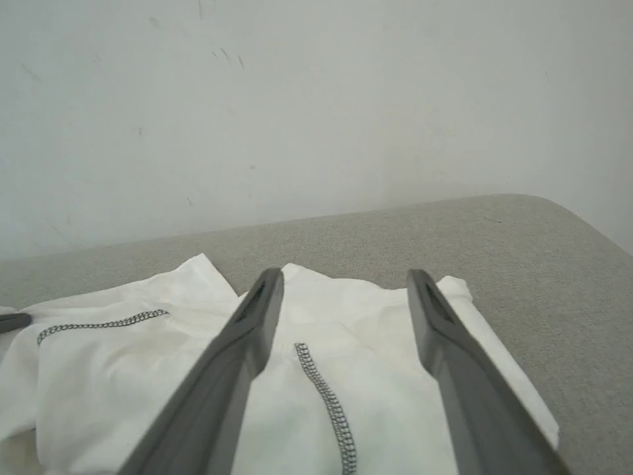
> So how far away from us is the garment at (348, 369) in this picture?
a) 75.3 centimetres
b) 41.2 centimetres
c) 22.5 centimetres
c
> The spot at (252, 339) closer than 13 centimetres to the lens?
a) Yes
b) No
a
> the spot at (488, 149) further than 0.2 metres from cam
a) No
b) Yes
b
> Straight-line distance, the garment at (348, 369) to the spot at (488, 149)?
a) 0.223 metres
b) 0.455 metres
b
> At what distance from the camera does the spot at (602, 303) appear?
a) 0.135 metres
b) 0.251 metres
b
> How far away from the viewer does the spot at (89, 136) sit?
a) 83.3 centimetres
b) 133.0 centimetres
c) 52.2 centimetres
c
